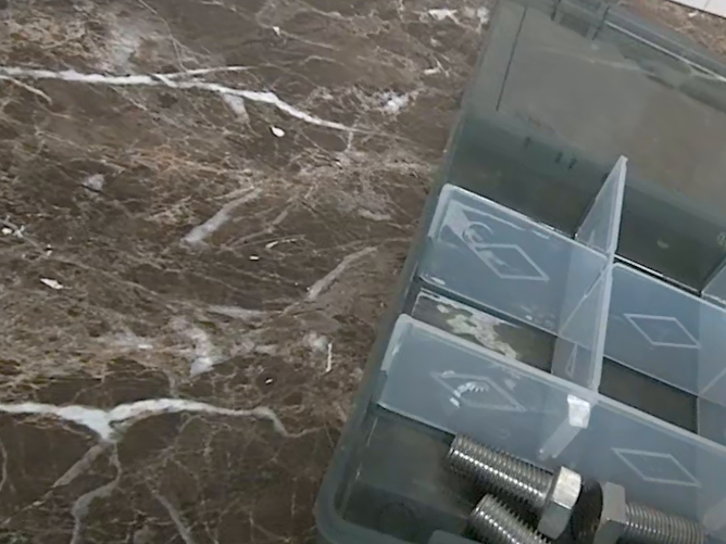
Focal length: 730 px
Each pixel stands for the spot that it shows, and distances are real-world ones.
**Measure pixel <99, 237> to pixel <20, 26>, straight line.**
I'd say 121 millimeters.

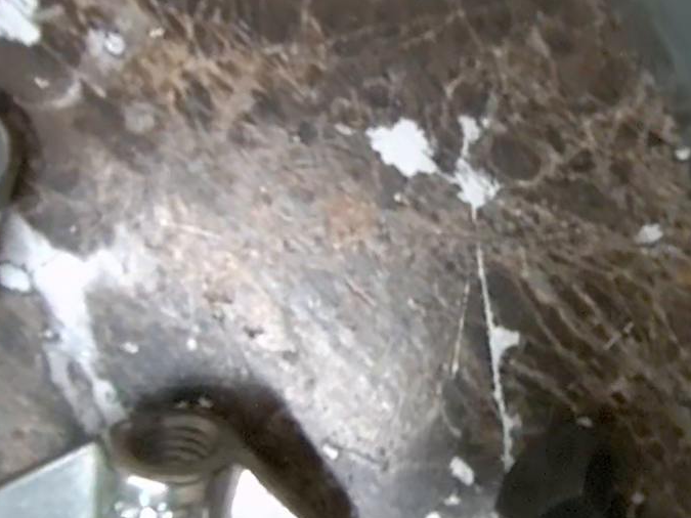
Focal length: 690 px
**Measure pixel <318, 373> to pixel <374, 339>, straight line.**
I'd say 11 millimeters.

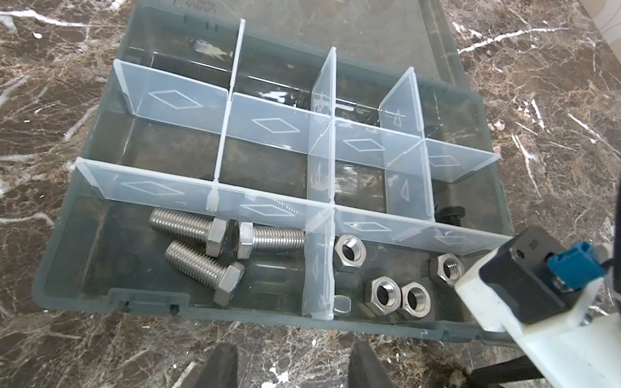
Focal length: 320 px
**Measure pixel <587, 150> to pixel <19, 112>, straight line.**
I'd say 572 millimeters.

